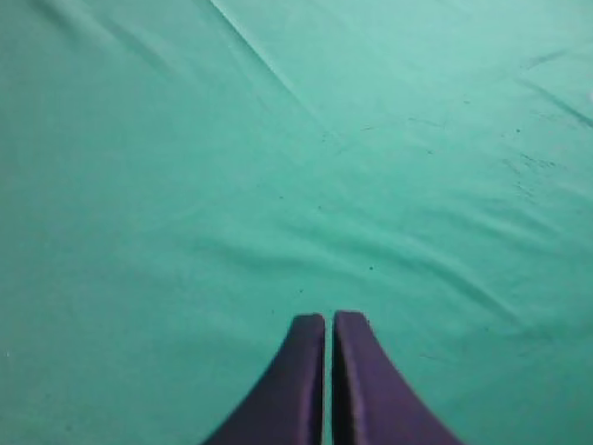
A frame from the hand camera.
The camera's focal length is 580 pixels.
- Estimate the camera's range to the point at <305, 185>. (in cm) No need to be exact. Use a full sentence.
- The camera sees the point at <305, 185> at a depth of 45 centimeters.
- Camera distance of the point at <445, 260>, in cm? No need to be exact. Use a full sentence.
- Relative to the camera, the point at <445, 260> sits at a depth of 41 centimeters.
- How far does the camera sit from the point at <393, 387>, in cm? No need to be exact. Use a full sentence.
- Seen from the camera, the point at <393, 387> lies at a depth of 9 centimeters.
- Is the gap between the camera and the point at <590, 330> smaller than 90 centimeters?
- yes
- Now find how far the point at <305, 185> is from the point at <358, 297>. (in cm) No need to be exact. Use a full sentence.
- Measured point to point, the point at <358, 297> and the point at <305, 185> are 10 centimeters apart.
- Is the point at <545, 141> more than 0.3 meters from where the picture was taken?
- yes
